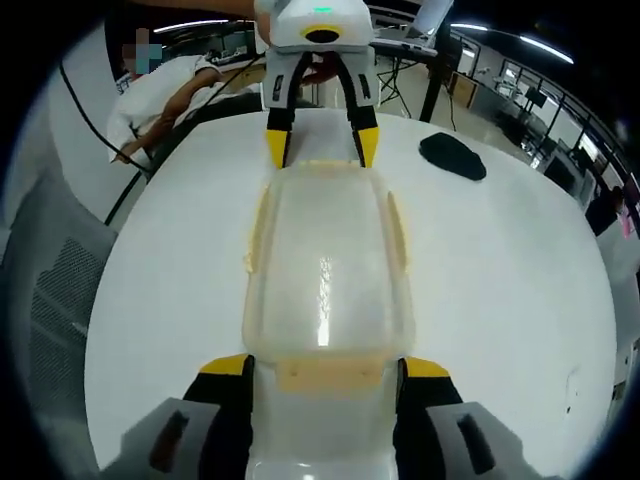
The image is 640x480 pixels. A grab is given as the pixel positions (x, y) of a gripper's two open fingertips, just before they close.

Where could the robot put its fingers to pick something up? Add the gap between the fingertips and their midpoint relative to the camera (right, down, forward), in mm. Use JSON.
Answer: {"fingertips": [[380, 231], [410, 230]], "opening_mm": 27, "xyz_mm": [61, -22, 166]}

